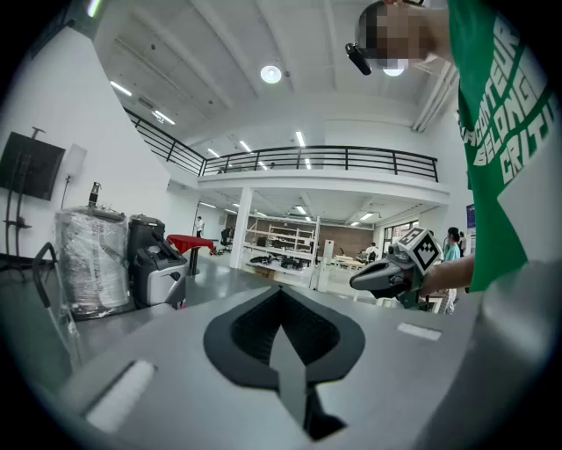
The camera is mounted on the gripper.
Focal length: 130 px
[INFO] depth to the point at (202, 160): 4.615 m.
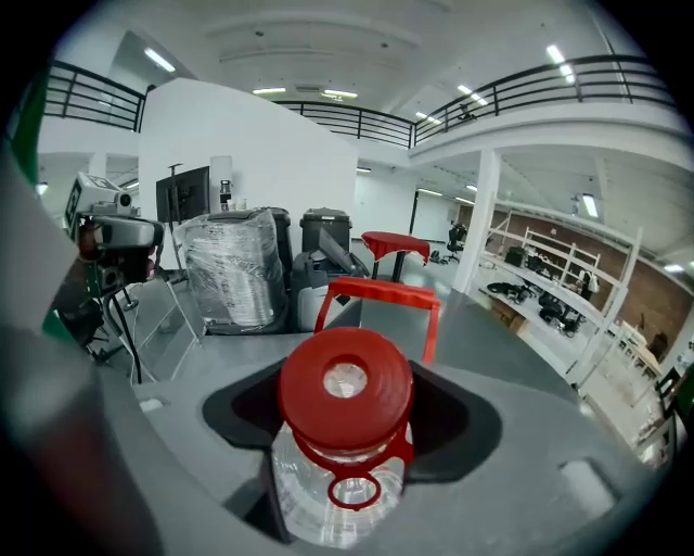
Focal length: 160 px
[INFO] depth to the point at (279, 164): 1.919 m.
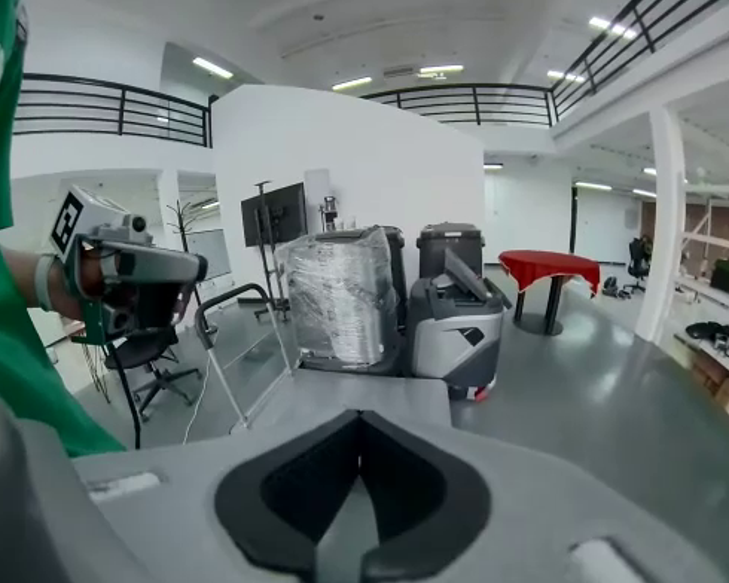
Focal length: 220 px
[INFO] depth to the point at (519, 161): 3.881 m.
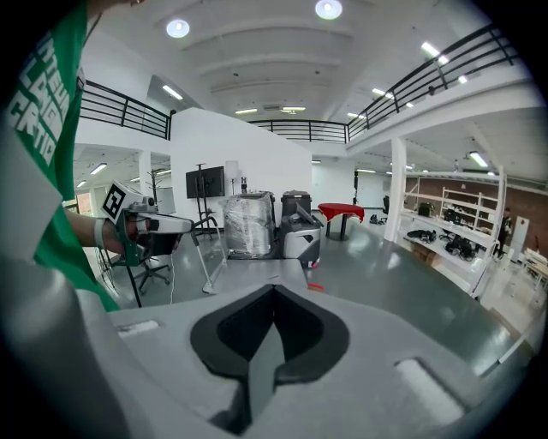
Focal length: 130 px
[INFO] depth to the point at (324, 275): 1.600 m.
